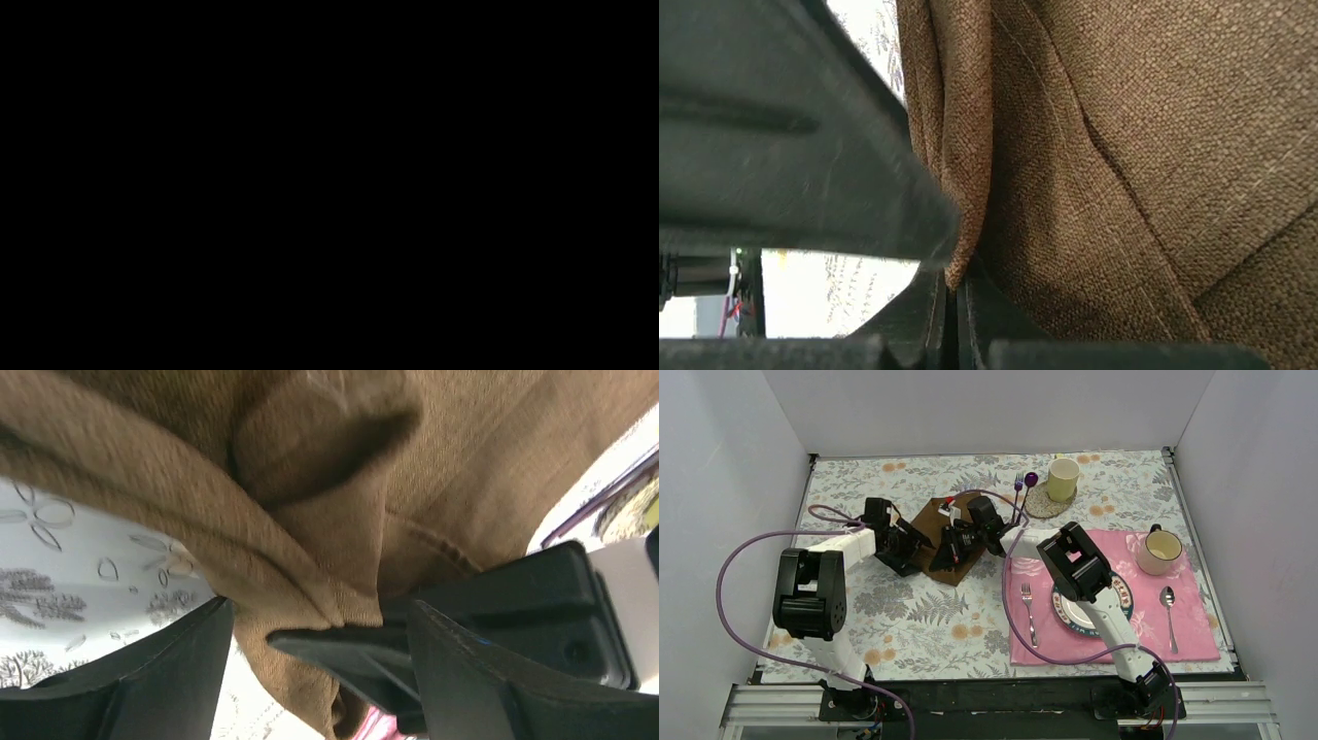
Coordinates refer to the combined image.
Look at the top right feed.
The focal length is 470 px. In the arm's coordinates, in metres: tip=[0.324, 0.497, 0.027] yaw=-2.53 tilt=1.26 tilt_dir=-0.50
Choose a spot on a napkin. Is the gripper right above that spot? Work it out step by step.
Napkin: at (1151, 85)
Going straight down, the gripper lands at: (956, 256)
Error right in the image ≈ 0.066 m
Error up in the image ≈ 0.037 m
Image right, in the arm's axes = (cos(yaw), sin(yaw)) = (cos(-2.53), sin(-2.53)) = (-0.819, -0.574)
Image up, in the arm's axes = (-sin(yaw), cos(yaw)) = (0.574, -0.819)
Move = error right * image right + error up * image up = 0.066 * (-0.819, -0.574) + 0.037 * (0.574, -0.819) = (-0.033, -0.068) m
Target = tip + move = (0.324, 0.497) + (-0.033, -0.068) = (0.291, 0.429) m
Distance to move = sqrt((-0.033)^2 + (-0.068)^2) = 0.076 m
Lined up (within 0.02 m)? 0.076 >= 0.02, so no
